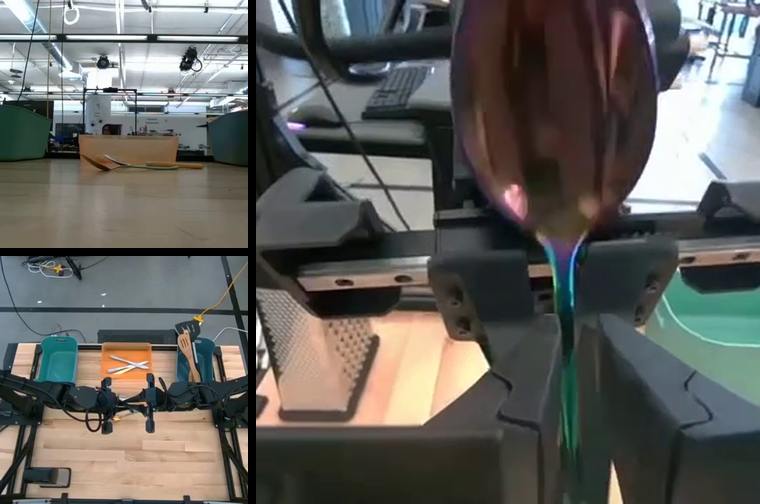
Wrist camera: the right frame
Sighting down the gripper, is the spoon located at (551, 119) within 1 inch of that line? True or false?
false
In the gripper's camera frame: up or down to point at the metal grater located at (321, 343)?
down
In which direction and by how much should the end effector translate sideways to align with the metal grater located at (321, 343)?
8.6 inches to the left
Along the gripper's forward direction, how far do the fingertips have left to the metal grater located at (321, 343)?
10.8 inches
